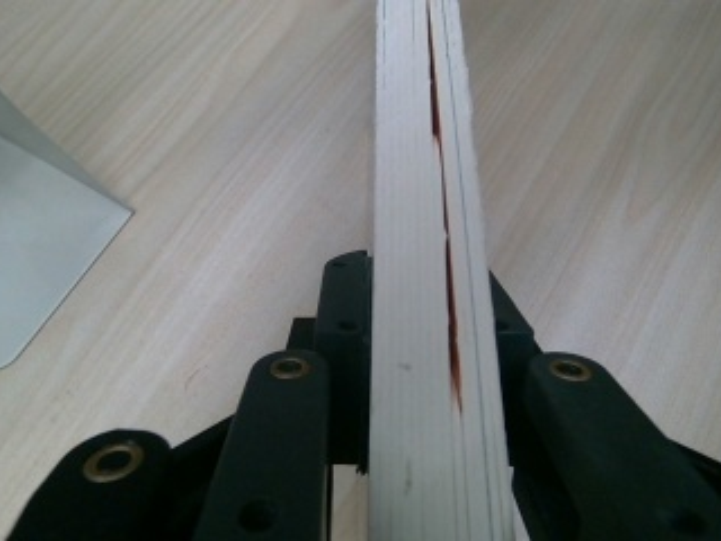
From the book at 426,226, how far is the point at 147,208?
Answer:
171 millimeters
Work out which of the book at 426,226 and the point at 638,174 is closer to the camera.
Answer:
The book at 426,226
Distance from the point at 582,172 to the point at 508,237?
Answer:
48 millimeters
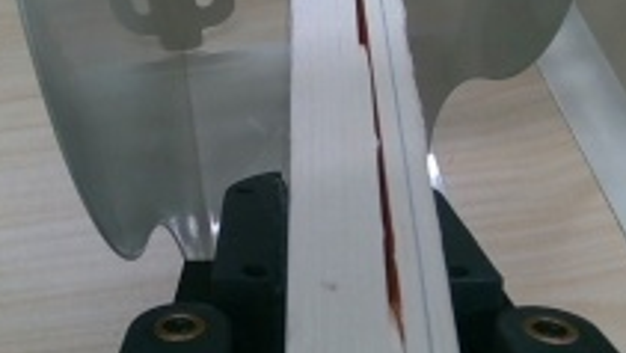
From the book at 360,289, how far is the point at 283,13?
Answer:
207 millimeters
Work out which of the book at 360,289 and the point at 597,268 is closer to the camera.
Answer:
The book at 360,289
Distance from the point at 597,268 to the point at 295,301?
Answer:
178 millimeters
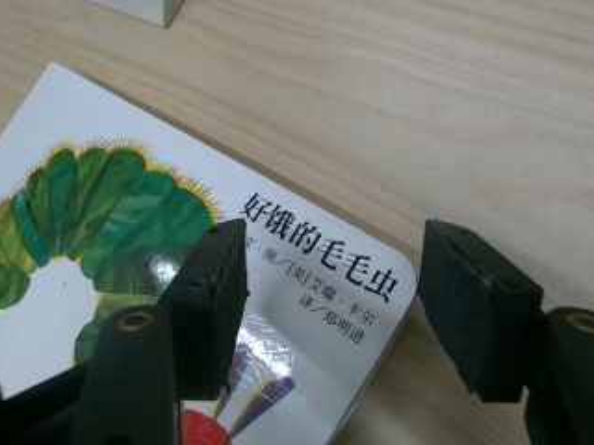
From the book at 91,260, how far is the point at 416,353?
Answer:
128 millimeters
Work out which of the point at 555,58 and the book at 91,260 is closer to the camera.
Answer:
The point at 555,58
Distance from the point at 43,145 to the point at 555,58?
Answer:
209 millimeters
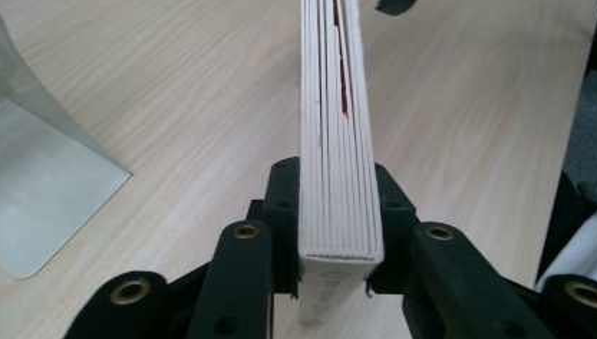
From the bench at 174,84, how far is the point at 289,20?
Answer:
129 millimeters
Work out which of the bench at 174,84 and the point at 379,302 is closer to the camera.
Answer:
The point at 379,302
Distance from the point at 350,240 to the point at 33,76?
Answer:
188 millimeters
